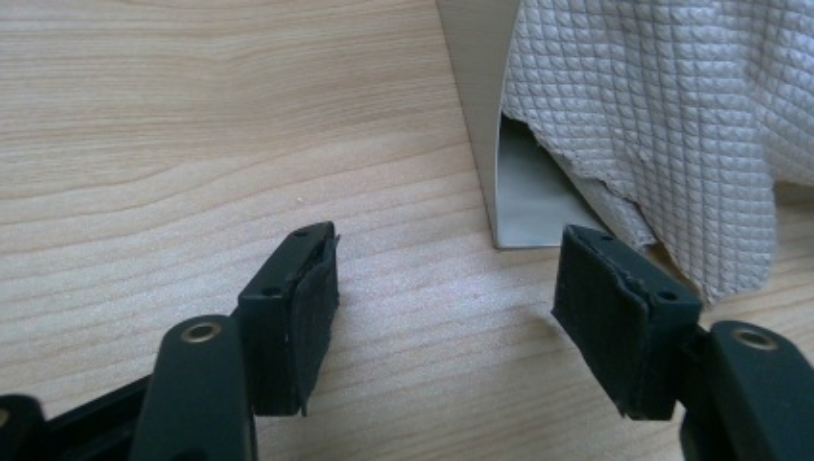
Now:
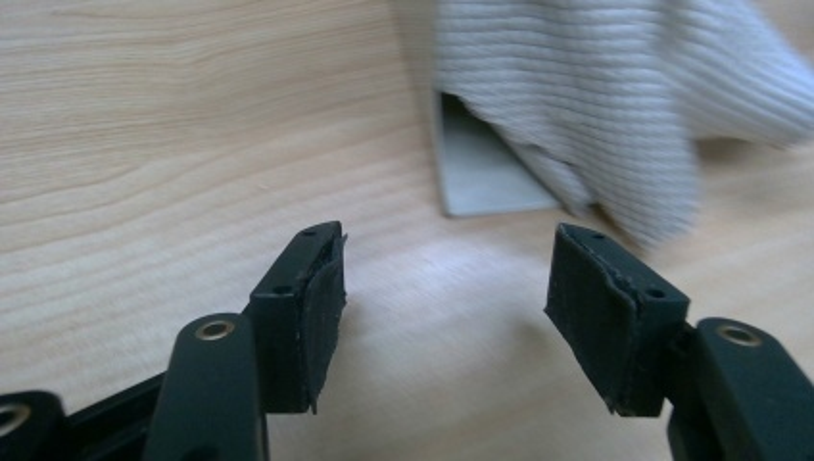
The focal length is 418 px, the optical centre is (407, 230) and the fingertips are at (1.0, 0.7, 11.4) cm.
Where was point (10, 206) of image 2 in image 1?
[32, 202]
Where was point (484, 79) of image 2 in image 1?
[556, 107]
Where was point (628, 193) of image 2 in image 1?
[692, 237]
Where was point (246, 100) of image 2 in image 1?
[286, 104]
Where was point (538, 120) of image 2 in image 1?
[605, 153]
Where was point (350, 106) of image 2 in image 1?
[395, 118]
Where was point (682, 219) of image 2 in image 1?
[751, 271]
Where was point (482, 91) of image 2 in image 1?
[552, 119]
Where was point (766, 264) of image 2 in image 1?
out of view
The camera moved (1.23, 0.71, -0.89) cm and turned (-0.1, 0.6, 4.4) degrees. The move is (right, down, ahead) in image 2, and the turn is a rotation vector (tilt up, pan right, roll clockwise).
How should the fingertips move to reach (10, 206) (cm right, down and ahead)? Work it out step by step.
Same point in image 1: (32, 202)
Lens distortion: small
Corrected for the turn = (32, 202) rotated by (0.1, -0.6, -4.4) degrees = (23, 230)
Shift in y = 230 − 206 = 24 px
Pixels from centre = 230 − 230 = 0 px
Depth = (focal length × move down − pixels from centre × move ahead) / shift = (418 × 0.71 − 0 × (-0.89)) / 24 = (296.78 − 0) / 24 = 296.78 / 24 = 12.4 cm
Right of the camera = (x − centre x) × depth / focal length = (10 − 407) × 12.4 / 418 = -11.8 cm
Down from the camera = (y − centre y) × depth / focal length = (206 − 230) × 12.4 / 418 = -0.7 cm
From the fingertips = (right, down, depth) − fingertips = (-11.8, -0.7, 12.4) − (1.0, 0.7, 11.4) = (-12.8, -1.4, 1.0) cm
Is that point where the fingertips would close? no
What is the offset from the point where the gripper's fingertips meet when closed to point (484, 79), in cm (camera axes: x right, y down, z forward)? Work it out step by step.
Same point in image 1: (556, 107)
Lens distortion: small
Corrected for the turn = (556, 107) rotated by (0.1, -0.6, -4.4) degrees = (541, 96)
Shift in x = 541 − 484 = 57 px
Pixels from centre = 541 − 407 = 134 px
Depth = (focal length × move right − pixels from centre × move ahead) / shift = (418 × 1.23 − 134 × (-0.89)) / 57 = (514.14 − (-119.26)) / 57 = 633.4 / 57 = 11.1 cm
Right of the camera = (x − centre x) × depth / focal length = (484 − 407) × 11.1 / 418 = 2.0 cm
Down from the camera = (y − centre y) × depth / focal length = (79 − 230) × 11.1 / 418 = -4.0 cm
From the fingertips = (right, down, depth) − fingertips = (2.0, -4.0, 11.1) − (1.0, 0.7, 11.4) = (1.0, -4.7, -0.3) cm
Is that point where the fingertips would close? no
